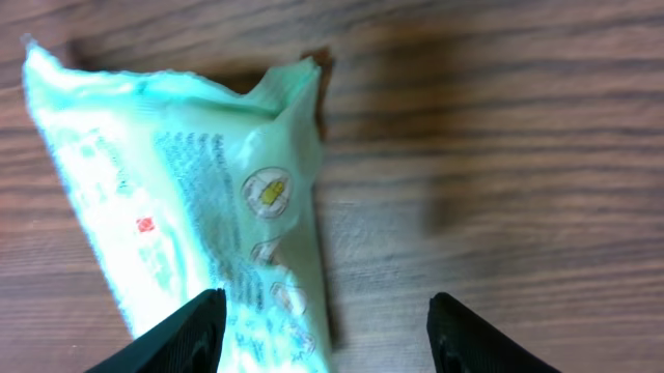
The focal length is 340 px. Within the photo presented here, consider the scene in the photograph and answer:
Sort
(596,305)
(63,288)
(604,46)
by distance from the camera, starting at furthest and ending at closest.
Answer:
(63,288)
(596,305)
(604,46)

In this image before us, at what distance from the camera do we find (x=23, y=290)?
147 mm

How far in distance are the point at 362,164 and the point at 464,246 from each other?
4.4 centimetres

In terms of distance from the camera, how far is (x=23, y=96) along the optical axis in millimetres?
107

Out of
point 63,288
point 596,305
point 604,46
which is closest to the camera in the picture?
point 604,46

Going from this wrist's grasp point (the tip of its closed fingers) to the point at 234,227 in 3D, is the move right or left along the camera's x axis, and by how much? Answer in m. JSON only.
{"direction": "left", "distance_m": 0.028}

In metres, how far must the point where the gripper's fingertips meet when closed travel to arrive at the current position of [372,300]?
0.036

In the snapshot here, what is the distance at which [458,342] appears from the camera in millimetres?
74

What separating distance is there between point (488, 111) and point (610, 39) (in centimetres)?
3.1

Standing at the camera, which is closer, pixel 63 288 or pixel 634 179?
pixel 634 179

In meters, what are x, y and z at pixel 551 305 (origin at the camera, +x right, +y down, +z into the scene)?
(0.078, 0.042, 0.117)

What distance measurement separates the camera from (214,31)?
0.092 meters

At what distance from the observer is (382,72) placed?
0.092 m

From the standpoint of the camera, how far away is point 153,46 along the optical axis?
9.6 centimetres

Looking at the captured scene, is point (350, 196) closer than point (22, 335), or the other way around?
point (350, 196)

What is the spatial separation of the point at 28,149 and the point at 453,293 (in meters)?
0.158

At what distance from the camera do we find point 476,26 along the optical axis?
84mm

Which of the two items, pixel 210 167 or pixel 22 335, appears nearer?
pixel 210 167

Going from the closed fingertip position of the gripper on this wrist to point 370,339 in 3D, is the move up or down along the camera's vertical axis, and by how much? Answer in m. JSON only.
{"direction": "down", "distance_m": 0.027}

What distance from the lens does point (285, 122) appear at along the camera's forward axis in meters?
0.092

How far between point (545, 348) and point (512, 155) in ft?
0.267

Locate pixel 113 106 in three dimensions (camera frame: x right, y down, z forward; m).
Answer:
(-0.059, -0.022, 0.091)

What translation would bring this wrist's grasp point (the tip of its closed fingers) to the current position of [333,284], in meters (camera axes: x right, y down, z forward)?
(0.002, 0.002, 0.030)

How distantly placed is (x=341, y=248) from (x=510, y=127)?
0.065 metres

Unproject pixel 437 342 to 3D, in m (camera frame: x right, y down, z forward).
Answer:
(0.028, 0.041, 0.087)

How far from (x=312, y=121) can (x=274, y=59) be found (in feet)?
0.066

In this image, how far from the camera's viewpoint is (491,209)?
105 mm
